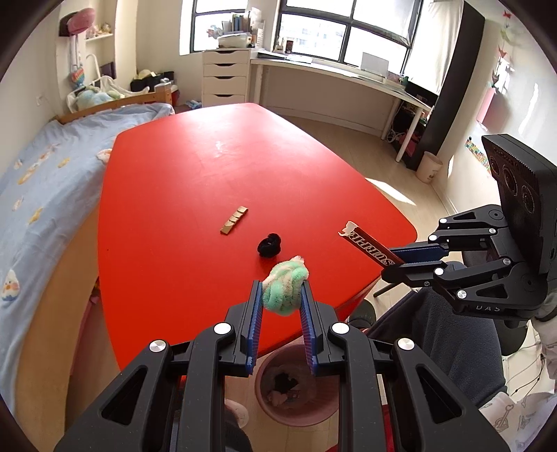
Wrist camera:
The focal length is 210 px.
The physical width of the green wad near column 284, row 291 comes out to 0.8 inches.
From the lens, the bin near column 296, row 386 is about 20.9 inches away.
The estimated depth of the desk near column 181, row 195 from the camera is 13.2 inches.
